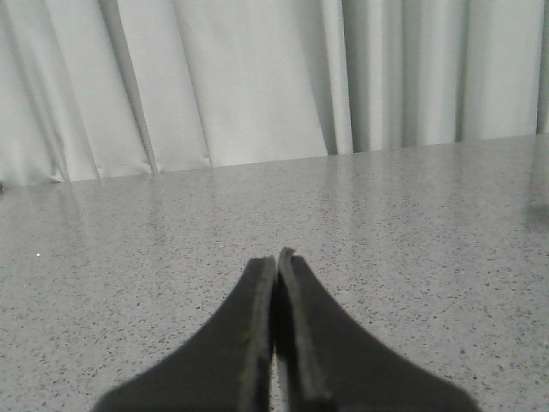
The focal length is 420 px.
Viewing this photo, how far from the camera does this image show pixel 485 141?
0.702 meters

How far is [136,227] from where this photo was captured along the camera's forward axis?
0.473 meters

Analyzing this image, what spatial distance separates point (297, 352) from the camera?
7.7 cm

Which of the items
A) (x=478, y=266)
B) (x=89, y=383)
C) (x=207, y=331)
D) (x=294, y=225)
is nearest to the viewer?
(x=207, y=331)

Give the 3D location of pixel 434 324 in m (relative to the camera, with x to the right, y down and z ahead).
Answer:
(0.100, 0.087, 0.266)

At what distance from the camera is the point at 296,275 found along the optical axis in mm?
107

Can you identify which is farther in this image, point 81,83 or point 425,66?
point 425,66

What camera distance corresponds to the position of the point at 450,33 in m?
0.653

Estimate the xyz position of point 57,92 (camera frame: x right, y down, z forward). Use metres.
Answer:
(-0.337, -0.146, 0.656)

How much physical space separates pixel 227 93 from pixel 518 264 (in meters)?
0.486

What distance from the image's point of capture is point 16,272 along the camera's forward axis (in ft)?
1.299

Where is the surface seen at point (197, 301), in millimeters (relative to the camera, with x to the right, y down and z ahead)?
(-58, 86, 316)

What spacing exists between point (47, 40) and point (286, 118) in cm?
37.5

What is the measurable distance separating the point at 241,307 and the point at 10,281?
37.5 cm

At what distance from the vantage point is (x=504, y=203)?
440mm

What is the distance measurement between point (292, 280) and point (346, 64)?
0.618 m

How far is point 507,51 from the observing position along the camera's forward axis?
0.682 m

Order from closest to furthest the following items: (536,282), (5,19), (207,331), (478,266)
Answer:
(207,331)
(536,282)
(478,266)
(5,19)

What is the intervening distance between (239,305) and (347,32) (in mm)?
645

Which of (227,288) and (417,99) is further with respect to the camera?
(417,99)

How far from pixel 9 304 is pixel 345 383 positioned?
14.35 inches

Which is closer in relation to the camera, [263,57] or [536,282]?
[536,282]

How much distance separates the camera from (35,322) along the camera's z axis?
31.3cm
